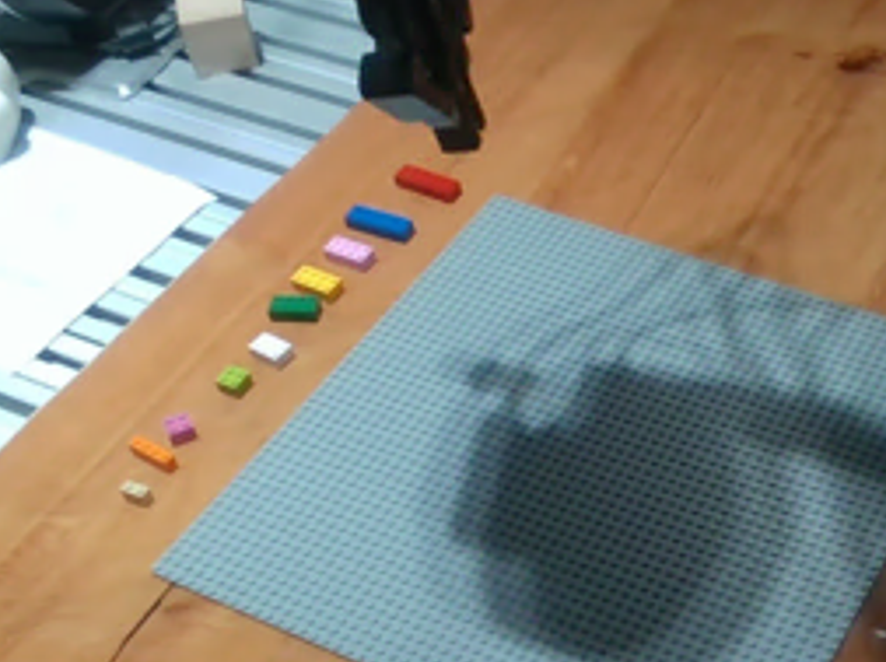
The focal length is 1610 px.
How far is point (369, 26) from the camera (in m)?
0.745
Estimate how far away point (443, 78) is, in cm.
78.9
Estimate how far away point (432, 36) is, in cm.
77.1
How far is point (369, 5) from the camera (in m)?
0.738
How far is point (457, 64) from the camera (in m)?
0.828
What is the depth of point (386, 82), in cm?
73.9
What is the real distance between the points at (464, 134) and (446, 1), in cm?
6.8
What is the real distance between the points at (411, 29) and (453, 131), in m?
0.073
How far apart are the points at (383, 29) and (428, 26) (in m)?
0.031
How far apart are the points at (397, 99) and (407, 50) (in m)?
0.030
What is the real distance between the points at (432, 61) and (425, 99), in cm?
2.9
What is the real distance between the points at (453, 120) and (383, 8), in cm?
8.6
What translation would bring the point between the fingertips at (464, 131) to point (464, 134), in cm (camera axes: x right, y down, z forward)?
0.3, 0.7, -2.4
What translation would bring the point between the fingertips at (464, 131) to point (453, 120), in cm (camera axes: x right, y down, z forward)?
-0.1, 0.2, -3.4
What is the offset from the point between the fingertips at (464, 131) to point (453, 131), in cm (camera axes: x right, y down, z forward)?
-0.1, 0.7, -3.5
